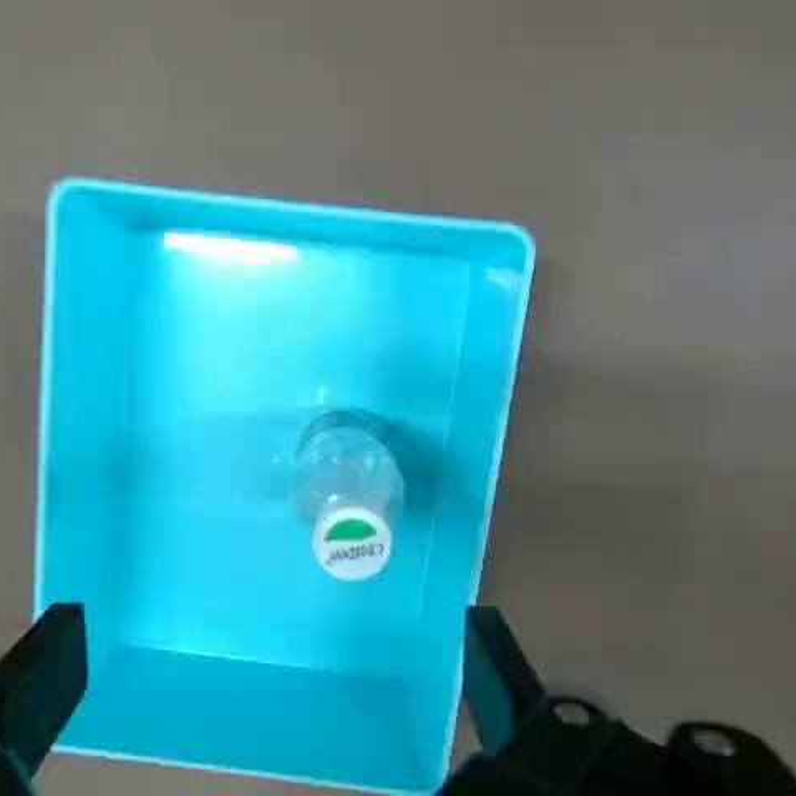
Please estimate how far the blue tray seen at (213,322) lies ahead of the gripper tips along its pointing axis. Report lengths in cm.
Roughly 28 cm ahead of the tips.
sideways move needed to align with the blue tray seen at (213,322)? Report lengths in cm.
6 cm to the left, more or less.
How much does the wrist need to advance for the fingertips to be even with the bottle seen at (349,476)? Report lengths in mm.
Looks like 129 mm.
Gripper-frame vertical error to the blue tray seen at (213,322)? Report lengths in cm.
The gripper should go 7 cm up.
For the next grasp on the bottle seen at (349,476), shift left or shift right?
Should be right.
